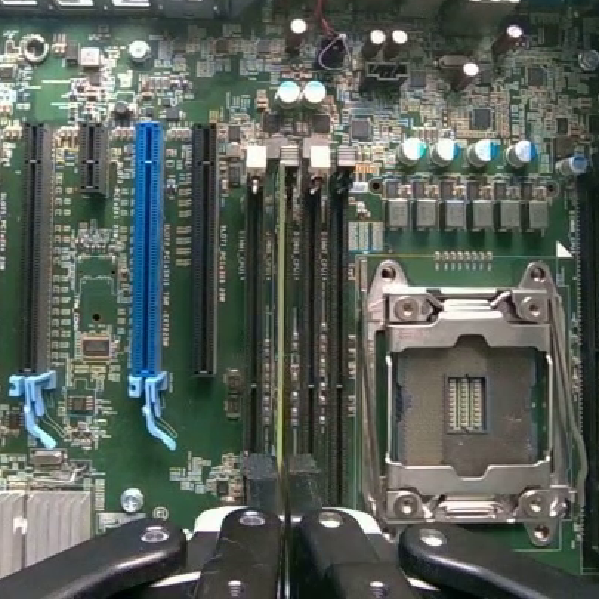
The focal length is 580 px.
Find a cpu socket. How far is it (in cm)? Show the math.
Pixel: (466, 400)
Endpoints: (470, 289), (470, 522)
Size in pixels = 522 − 289 = 233 px
True size ≈ 8.4 cm
Distance from the camera = focal length × true size / size in pixels = 580 × 8.4 / 233 = 20.9 cm
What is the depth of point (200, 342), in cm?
20.9
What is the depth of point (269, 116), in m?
0.219
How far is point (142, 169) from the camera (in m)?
0.209
